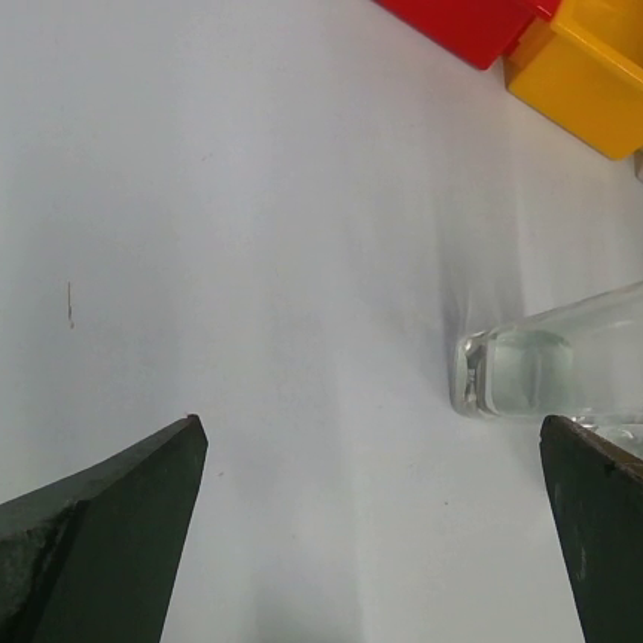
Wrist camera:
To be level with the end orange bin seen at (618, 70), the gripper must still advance 277 mm.
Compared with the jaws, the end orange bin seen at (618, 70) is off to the right.
